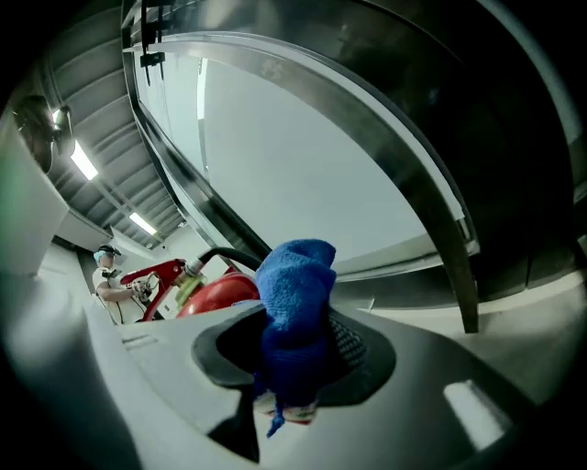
For the point at (261, 113) versus the cloth at (294, 303), closer to the camera is the cloth at (294, 303).
The real-world distance between the point at (183, 163) and the cloth at (294, 303) is approximately 96.4 centimeters.
From the viewpoint of this photo, the point at (326, 296) is 9.7 centimeters away.
